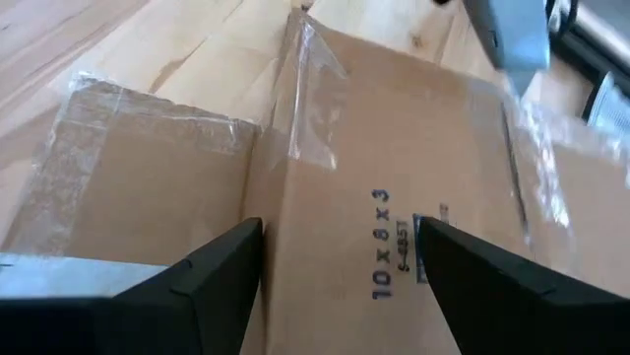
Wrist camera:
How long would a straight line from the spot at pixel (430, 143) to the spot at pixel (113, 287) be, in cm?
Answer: 15.5cm.
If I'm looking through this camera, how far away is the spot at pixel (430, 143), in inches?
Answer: 5.1in.
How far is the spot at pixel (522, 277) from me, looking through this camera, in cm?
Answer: 6.5cm.
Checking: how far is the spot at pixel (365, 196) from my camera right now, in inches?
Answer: 4.3in.
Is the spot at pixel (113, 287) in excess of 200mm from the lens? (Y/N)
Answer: N.
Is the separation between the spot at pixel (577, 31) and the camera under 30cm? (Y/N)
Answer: N.
